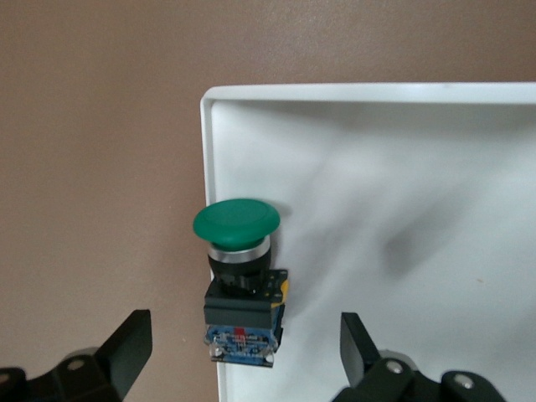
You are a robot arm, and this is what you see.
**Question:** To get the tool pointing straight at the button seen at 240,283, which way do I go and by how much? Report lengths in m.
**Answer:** left: 0.003 m, up: 0.024 m

